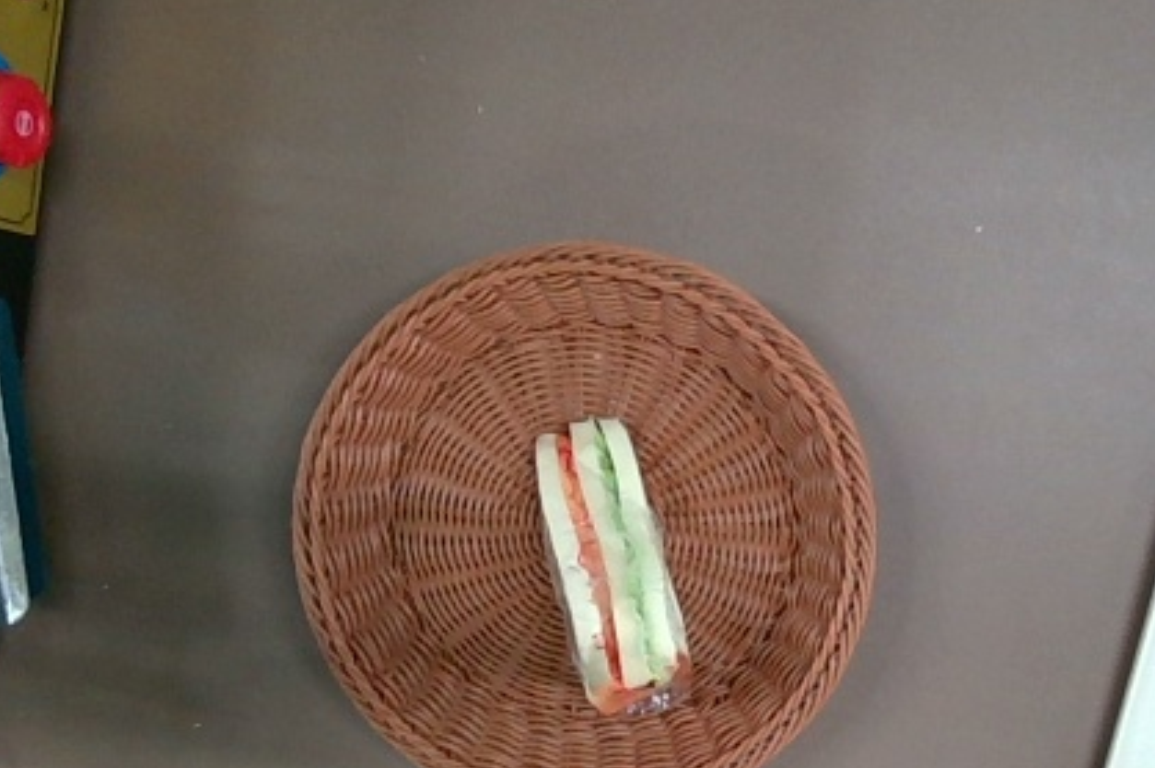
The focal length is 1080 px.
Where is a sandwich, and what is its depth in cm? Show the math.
Pixel: (600, 534)
Edge pixels: (556, 582), (660, 555)
Size in the image = √((660 − 556)² + (582 − 555)²) = 107 px
Real size ≈ 5.2 cm
Depth = focal length × real size / size in the image = 1080 × 5.2 / 107 = 52.5 cm
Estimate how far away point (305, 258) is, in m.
0.56
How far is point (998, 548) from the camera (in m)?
0.59
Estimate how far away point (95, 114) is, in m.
0.55
